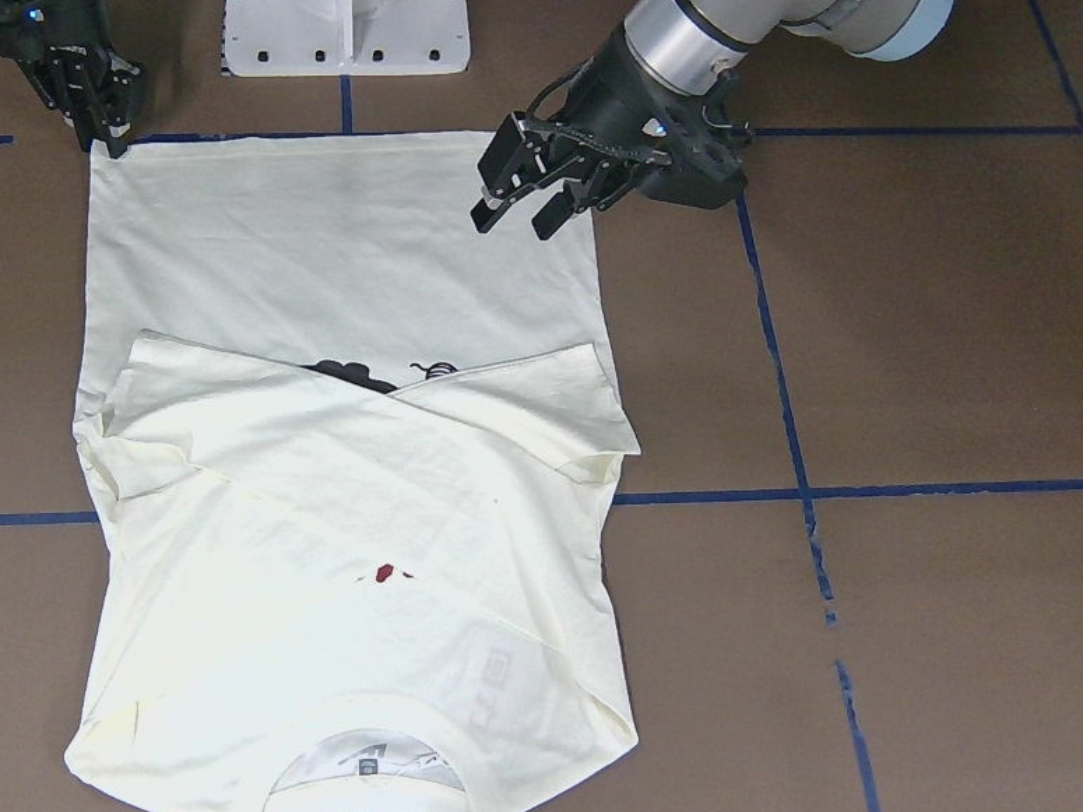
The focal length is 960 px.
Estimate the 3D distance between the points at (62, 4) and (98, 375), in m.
0.319
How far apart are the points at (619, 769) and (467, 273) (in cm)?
45.9
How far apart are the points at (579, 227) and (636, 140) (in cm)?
31.1
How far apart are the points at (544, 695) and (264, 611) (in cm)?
23.6
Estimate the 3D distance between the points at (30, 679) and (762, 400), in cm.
67.4
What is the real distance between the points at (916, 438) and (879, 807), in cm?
32.5
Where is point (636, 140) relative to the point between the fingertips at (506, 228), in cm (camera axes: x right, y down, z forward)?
7.8, -4.1, -11.4
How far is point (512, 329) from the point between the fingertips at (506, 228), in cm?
16.5
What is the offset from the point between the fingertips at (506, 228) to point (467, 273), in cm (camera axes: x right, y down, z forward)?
-2.3, 1.7, 16.7
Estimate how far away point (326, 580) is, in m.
0.806
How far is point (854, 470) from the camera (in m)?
0.874
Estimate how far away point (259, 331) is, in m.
0.894
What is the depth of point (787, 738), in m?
0.765
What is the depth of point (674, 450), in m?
0.874
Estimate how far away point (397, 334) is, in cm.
89.9
